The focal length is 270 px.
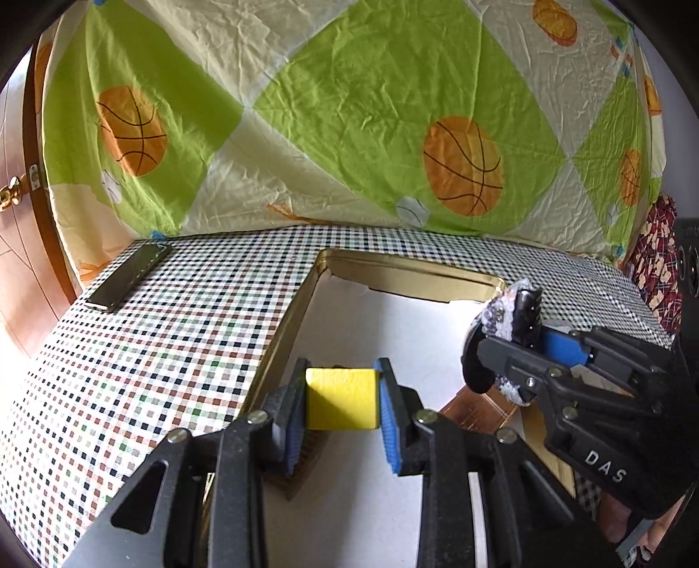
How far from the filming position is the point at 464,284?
0.864 feet

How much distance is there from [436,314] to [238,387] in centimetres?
20.2

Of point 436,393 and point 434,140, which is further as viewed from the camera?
point 434,140

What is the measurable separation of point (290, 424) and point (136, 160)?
427 mm

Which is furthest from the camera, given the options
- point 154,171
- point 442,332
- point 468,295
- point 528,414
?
point 154,171

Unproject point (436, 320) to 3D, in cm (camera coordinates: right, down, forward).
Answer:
(9.6, 2.2, 25.8)

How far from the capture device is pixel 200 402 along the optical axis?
17.6 centimetres

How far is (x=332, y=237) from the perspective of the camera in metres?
0.401

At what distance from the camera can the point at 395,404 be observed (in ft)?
0.281

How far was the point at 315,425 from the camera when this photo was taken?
0.096 meters

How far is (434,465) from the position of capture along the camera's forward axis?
5.8 cm

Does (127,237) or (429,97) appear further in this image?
(127,237)

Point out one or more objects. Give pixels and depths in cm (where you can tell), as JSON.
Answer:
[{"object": "checked bench", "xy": [153, 350], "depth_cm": 20.8}, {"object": "copper-coloured box", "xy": [481, 411], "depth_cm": 15.8}, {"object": "phone", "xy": [131, 280], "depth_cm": 28.4}, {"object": "dark hair clip", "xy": [527, 312], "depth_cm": 11.1}, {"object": "gold tray", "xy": [406, 273], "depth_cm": 27.2}, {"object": "brown brush", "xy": [302, 459]}]

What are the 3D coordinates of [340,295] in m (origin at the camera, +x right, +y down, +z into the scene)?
(-0.001, -0.004, 0.269)

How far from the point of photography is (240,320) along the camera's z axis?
0.252 m

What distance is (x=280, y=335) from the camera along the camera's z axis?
18.5cm

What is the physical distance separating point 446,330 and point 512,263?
0.807 feet

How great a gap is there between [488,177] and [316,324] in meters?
0.353
